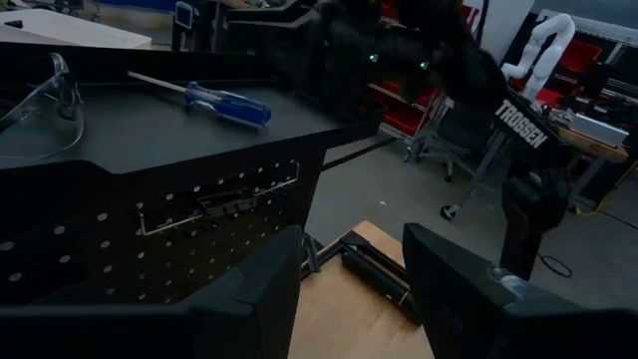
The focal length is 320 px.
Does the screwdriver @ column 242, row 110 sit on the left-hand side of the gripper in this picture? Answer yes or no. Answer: Yes.
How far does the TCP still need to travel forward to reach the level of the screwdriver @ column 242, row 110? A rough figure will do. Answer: 10 in.
